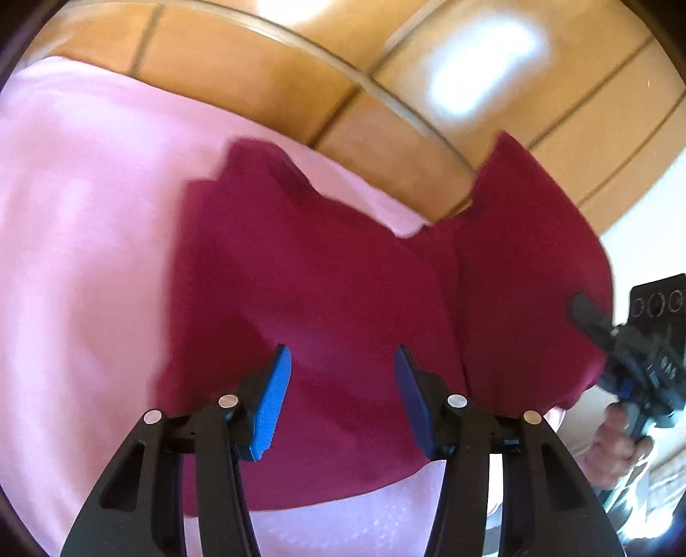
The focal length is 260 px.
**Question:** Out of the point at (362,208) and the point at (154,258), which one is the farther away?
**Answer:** The point at (362,208)

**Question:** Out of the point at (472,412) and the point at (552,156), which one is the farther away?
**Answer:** The point at (552,156)

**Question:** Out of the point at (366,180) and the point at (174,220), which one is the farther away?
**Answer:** The point at (366,180)

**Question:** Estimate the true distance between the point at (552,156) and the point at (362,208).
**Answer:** 567 millimeters

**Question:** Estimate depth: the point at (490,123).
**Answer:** 407 millimeters

